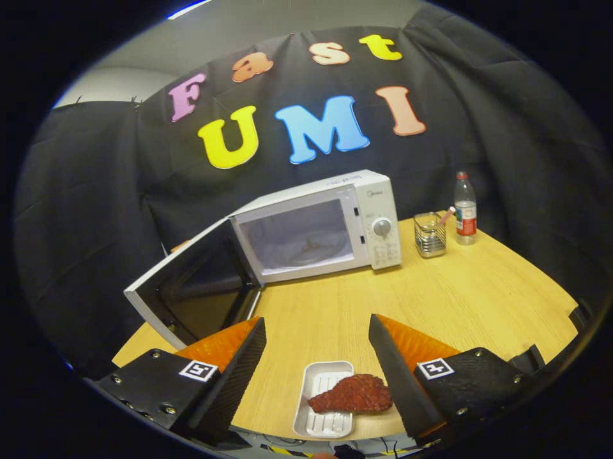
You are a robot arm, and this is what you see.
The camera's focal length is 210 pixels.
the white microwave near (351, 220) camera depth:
44 centimeters.
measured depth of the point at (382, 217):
42 centimeters.
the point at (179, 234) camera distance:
96 centimeters.
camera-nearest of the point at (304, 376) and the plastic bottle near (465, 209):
The point at (304, 376).
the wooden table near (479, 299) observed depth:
24 centimeters.
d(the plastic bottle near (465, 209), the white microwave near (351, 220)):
31 centimeters.
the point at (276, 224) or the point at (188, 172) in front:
The point at (276, 224).
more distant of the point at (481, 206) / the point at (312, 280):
The point at (481, 206).
